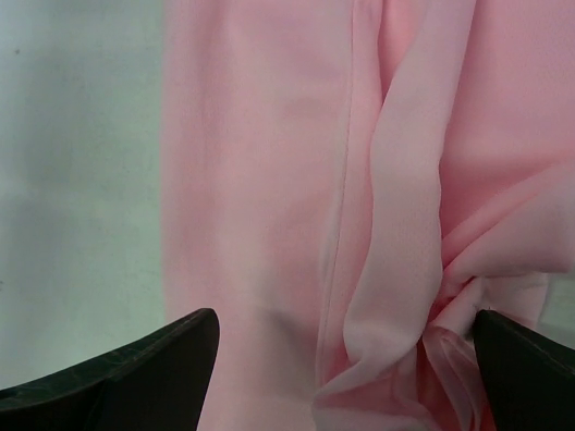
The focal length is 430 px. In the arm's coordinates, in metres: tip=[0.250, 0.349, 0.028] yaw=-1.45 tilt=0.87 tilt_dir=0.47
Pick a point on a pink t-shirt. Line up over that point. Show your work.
Pink t-shirt: at (386, 165)
Where the gripper would land: (352, 307)
Gap right in the picture ≈ 0.013 m
Gap up in the picture ≈ 0.052 m
Picture right, in the arm's axes = (cos(yaw), sin(yaw)) = (cos(-1.45), sin(-1.45)) = (0.121, -0.993)
Picture up, in the arm's axes = (-sin(yaw), cos(yaw)) = (0.993, 0.121)
Move = gap right · picture right + gap up · picture up = 0.013 · (0.121, -0.993) + 0.052 · (0.993, 0.121) = (0.053, -0.007) m
Goal = tip + move = (0.250, 0.349) + (0.053, -0.007) = (0.303, 0.342) m
Distance to move = √(0.053² + (-0.007)²) = 0.053 m
Lined up before moving (within 0.02 m)? 0.053 ≥ 0.02, so no
